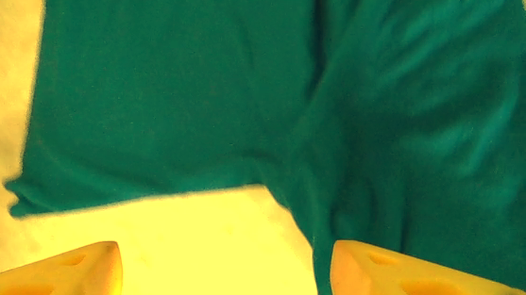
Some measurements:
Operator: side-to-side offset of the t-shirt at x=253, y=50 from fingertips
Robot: 26mm right
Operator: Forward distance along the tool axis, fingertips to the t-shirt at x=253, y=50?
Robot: approximately 248mm
